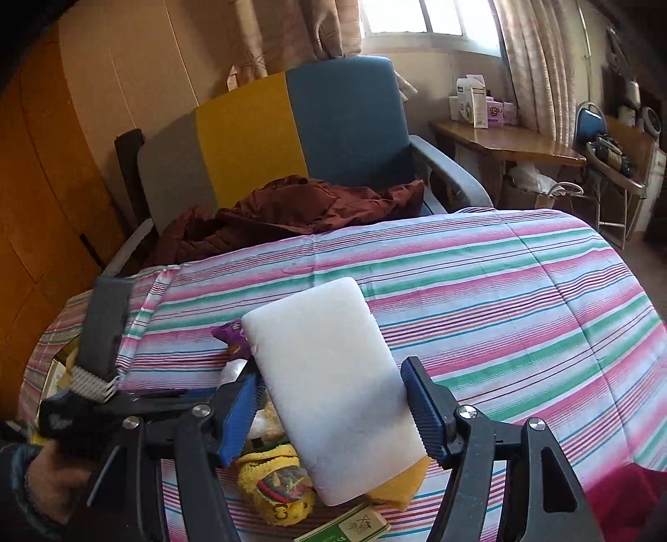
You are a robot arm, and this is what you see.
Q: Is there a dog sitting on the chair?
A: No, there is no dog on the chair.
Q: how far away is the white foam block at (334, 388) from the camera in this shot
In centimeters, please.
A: 10.3 cm
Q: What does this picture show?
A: A black and blue gripper holds a white block over a table with a striped cloth, with a chair, a window and a small wooden table in the background.
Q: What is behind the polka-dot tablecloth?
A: The tablecloth is striped, not polka-dot; a chair is behind it.
